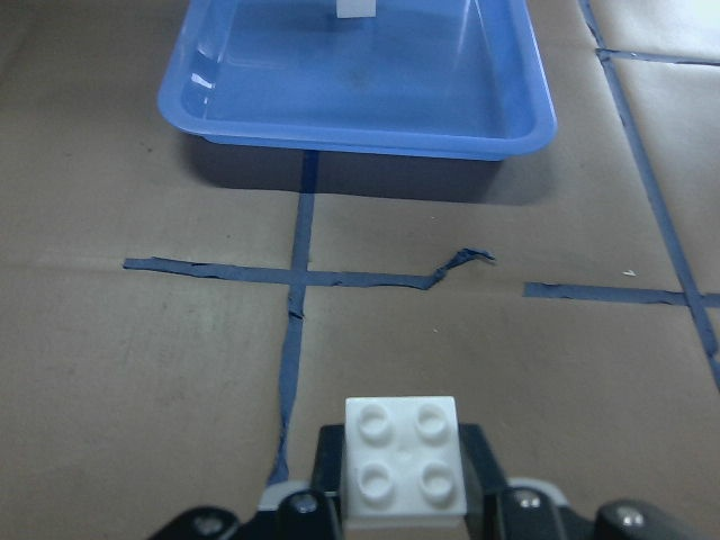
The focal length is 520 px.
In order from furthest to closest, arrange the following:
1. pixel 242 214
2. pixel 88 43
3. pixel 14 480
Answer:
pixel 88 43 → pixel 242 214 → pixel 14 480

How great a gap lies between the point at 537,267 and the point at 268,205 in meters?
0.173

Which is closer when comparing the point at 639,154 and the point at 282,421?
the point at 282,421

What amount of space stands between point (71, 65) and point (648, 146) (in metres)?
0.442

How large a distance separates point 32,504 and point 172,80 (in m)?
0.264

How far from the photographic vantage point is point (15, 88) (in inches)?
15.14

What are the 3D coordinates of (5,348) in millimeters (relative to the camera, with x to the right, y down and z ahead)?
(-189, 41, 276)

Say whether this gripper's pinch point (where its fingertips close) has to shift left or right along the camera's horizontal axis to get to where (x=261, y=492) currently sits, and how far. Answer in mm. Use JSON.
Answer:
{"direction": "left", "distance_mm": 59}

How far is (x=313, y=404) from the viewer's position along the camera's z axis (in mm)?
269

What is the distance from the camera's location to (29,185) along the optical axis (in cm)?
33.5

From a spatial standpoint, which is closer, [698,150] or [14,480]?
[14,480]

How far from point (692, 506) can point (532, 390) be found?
0.090 m

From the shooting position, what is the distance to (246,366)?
0.911 ft

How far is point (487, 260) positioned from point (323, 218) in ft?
0.348

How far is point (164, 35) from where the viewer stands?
16.85 inches

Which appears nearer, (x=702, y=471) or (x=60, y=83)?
(x=702, y=471)

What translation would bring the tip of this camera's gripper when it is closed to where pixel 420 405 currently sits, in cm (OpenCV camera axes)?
(0.5, -1.9, -1.1)

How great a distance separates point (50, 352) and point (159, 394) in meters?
0.065

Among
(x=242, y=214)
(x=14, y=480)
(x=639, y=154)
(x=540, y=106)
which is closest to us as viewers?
(x=14, y=480)

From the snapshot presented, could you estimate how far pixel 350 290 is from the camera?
1.006ft

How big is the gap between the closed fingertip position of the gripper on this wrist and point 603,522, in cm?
6.7

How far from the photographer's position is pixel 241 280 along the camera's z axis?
306 mm

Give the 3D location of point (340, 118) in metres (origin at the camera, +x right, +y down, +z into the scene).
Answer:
(-0.016, -0.111, 0.384)

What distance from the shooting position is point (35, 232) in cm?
31.6

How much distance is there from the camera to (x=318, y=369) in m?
0.279

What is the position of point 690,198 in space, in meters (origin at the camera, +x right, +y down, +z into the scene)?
(0.227, -0.050, 0.361)

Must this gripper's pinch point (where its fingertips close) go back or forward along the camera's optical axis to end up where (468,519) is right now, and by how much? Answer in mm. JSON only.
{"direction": "back", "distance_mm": 22}
